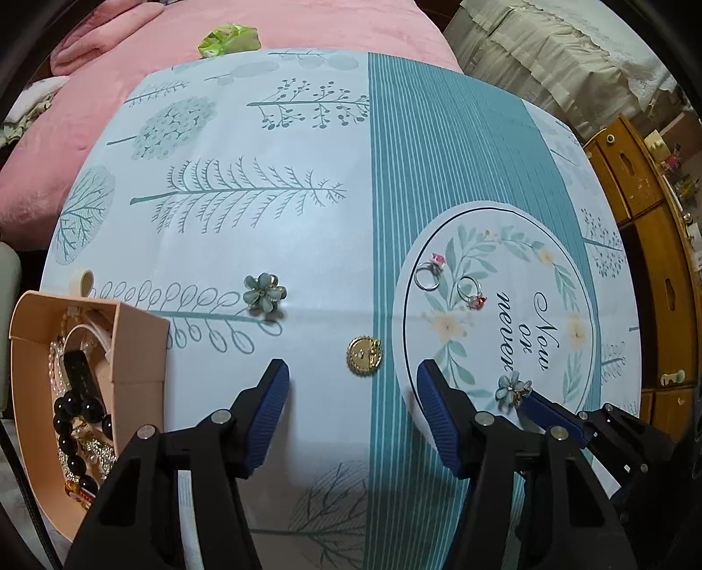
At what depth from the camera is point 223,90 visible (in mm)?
182

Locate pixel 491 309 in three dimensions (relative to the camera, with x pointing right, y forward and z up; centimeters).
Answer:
(9.3, 16.0, -0.8)

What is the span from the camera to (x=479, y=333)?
155 millimetres

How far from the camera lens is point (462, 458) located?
6.7 centimetres

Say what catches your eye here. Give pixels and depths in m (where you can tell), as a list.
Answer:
- table [306,228]: 0.156 m
- pale blue flower brooch [264,292]: 0.130 m
- round gold brooch [363,354]: 0.141 m
- green wrapper [227,39]
- small white roll [83,279]
- peach jewelry box [43,376]

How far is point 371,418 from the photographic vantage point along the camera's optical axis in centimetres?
13.5

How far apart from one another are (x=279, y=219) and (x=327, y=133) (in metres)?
0.084

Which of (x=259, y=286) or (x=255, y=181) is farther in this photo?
(x=255, y=181)

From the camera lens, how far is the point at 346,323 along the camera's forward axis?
14.6 cm

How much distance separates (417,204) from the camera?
0.171 m

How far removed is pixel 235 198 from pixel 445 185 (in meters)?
0.148

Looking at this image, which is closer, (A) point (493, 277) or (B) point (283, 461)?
(B) point (283, 461)

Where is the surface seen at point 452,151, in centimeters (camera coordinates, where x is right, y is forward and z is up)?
(8.5, 18.9, 12.1)

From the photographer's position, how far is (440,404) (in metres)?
0.091

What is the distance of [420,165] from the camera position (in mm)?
181

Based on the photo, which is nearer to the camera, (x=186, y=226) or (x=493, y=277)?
(x=186, y=226)

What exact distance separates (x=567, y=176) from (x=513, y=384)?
265 millimetres

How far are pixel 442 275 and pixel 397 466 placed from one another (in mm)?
117
